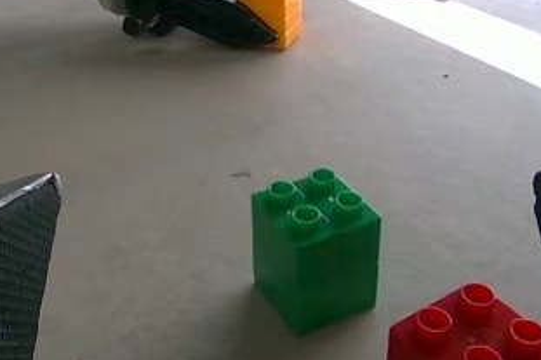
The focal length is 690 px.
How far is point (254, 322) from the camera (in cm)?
22.4
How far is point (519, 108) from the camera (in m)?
0.33
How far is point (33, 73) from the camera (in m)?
0.40
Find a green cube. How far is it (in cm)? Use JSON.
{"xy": [317, 230], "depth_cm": 20.8}
